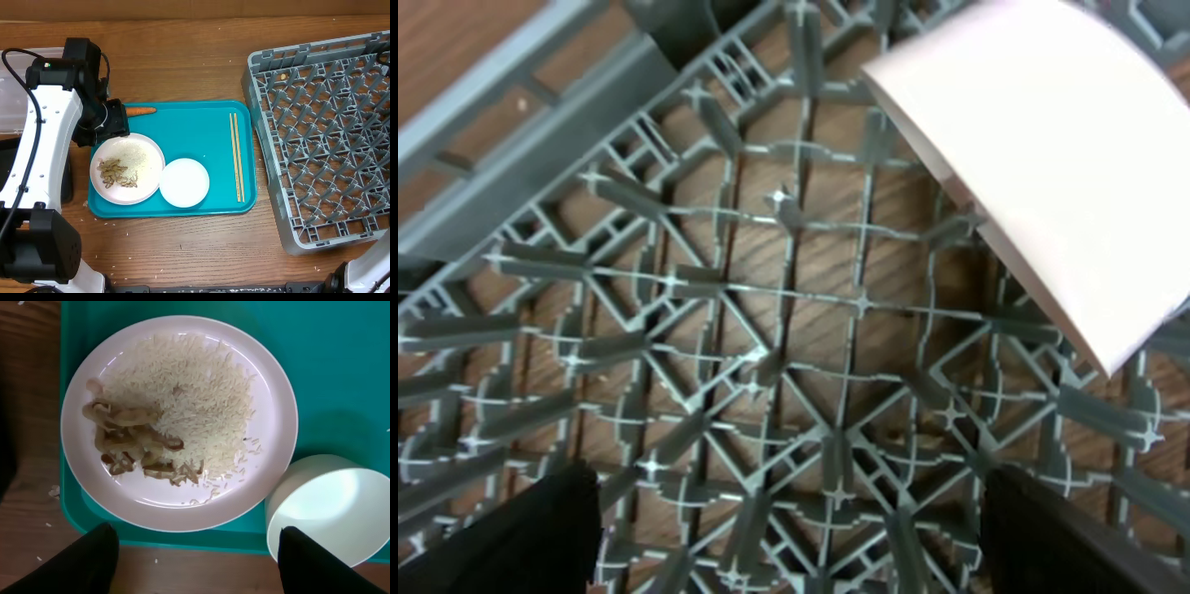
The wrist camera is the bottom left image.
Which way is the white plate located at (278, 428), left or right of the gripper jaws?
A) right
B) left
A) right
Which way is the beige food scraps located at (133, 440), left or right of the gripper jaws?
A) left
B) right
A) left
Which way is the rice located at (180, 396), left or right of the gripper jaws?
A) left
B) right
A) left
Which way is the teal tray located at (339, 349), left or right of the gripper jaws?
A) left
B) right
B) right
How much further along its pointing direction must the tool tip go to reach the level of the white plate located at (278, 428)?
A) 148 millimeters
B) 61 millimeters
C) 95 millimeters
A) 148 millimeters
